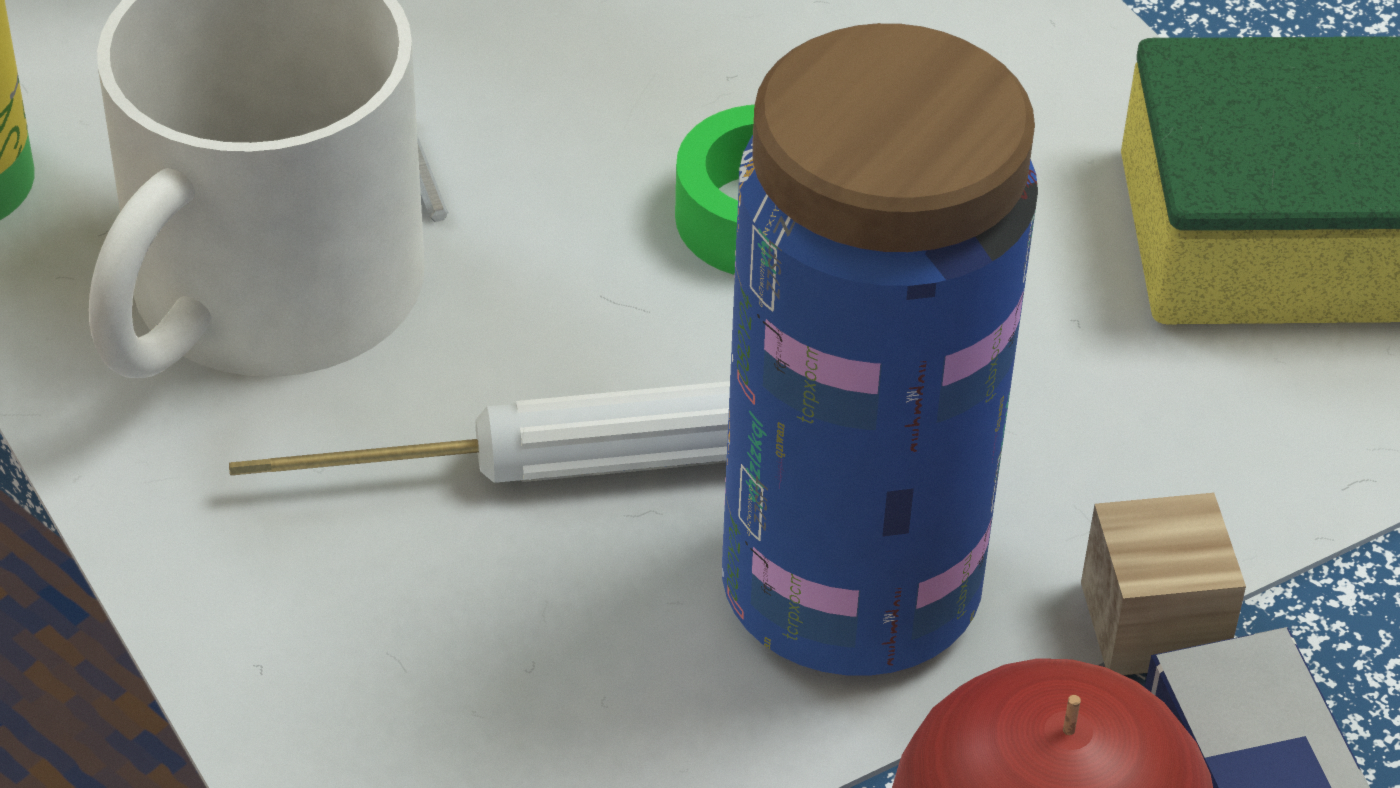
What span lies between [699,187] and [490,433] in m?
0.100

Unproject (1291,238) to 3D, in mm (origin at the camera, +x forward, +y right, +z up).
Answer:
(780, 148, 39)

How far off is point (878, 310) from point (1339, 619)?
0.578 feet

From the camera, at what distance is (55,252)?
81.2 cm

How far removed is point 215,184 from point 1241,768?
0.897ft

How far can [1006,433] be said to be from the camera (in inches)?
30.56

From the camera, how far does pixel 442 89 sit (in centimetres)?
86.0

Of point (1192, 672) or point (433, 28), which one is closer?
point (1192, 672)

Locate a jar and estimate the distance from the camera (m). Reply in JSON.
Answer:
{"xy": [873, 343], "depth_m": 0.635}

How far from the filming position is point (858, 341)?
0.636m

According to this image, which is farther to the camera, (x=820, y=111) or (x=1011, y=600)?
(x=1011, y=600)

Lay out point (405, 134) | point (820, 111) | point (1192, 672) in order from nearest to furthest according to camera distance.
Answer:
point (820, 111)
point (1192, 672)
point (405, 134)

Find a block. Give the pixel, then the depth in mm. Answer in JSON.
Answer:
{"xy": [1160, 578], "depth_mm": 708}

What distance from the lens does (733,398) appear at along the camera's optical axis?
684mm

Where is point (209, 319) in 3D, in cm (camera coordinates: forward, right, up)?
(77.0, -12.1, 1.8)

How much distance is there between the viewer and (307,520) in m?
0.751

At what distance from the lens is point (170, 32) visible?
78.2cm

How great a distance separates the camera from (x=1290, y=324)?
80.5 cm

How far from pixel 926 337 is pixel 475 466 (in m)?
0.167
